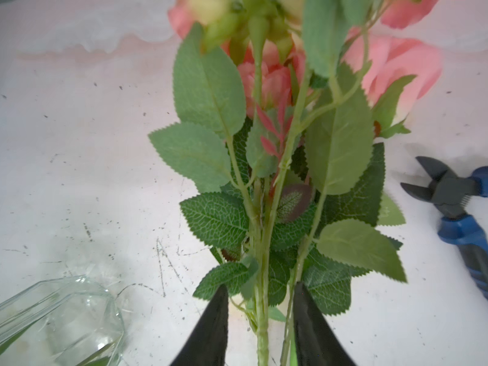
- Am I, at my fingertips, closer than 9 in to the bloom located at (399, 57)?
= yes
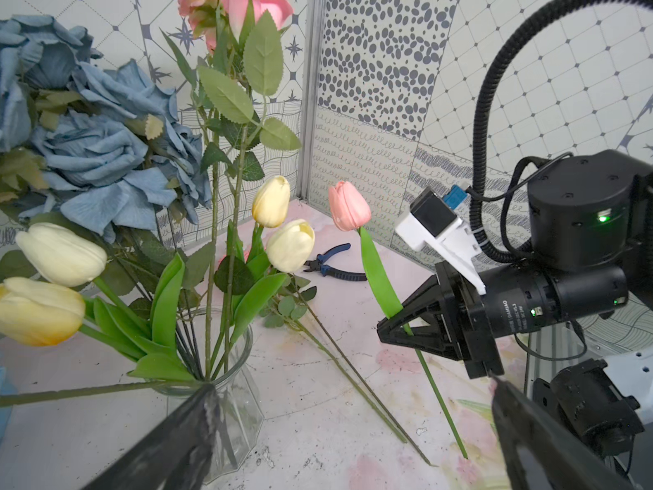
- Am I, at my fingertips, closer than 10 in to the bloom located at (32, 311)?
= yes
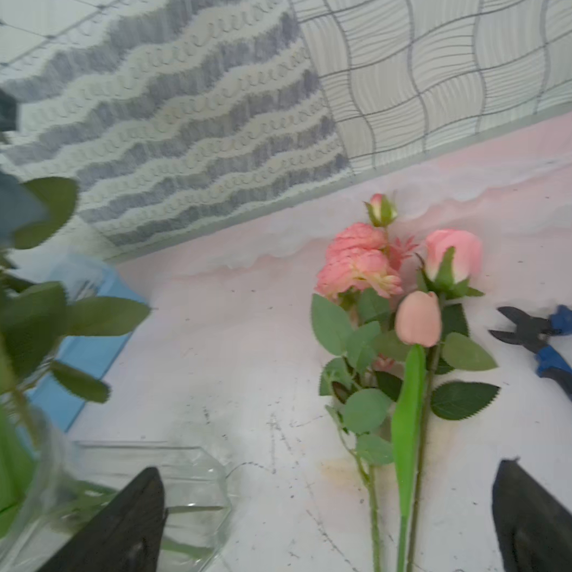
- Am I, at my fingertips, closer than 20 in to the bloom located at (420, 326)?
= yes
